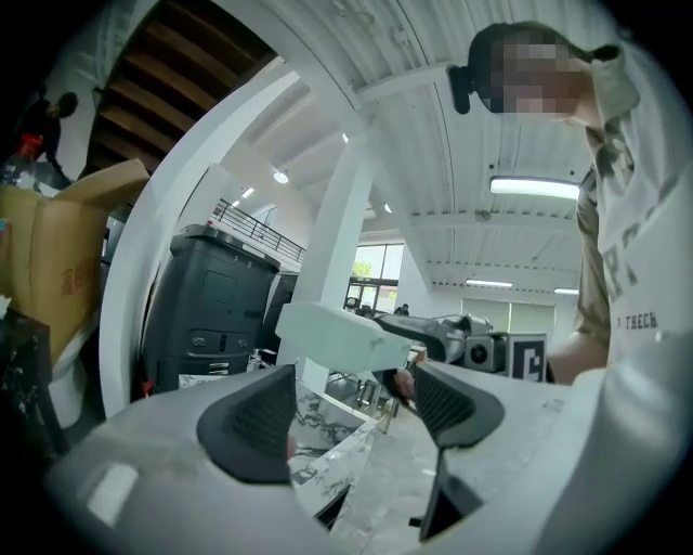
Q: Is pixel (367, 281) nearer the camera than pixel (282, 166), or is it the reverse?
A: pixel (282, 166)
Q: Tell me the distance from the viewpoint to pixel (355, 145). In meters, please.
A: 1.10
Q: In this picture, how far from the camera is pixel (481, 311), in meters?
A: 4.39
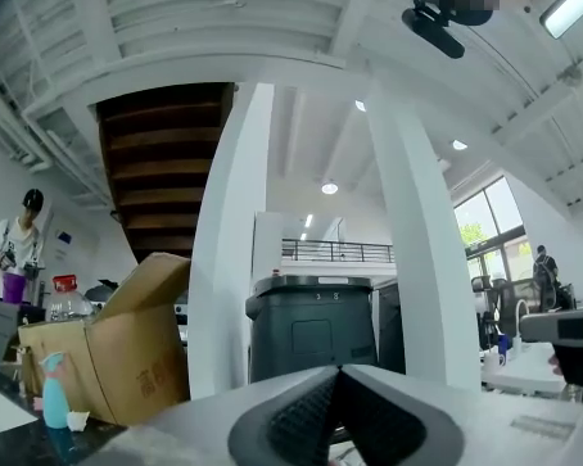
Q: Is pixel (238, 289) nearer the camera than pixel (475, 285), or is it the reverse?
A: pixel (238, 289)
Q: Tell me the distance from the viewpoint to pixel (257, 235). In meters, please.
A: 1.86
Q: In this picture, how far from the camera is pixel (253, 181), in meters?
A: 1.69
